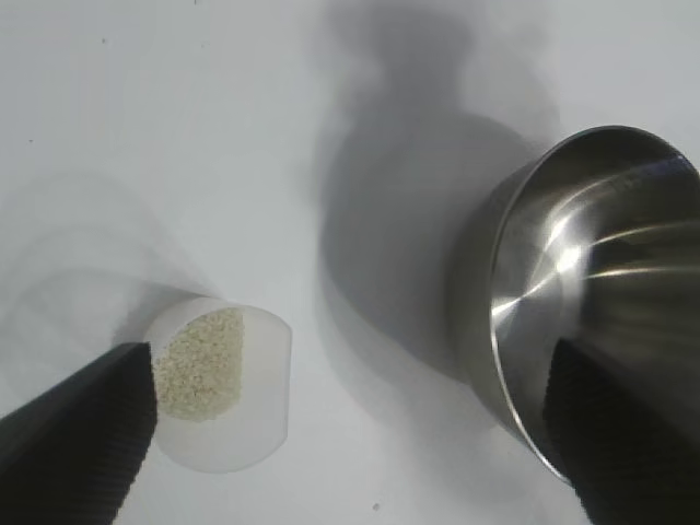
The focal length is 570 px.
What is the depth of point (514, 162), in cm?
40.1
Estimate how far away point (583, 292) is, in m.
0.395
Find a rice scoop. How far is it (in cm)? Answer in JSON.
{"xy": [224, 385], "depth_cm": 30.7}
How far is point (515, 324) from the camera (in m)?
0.384
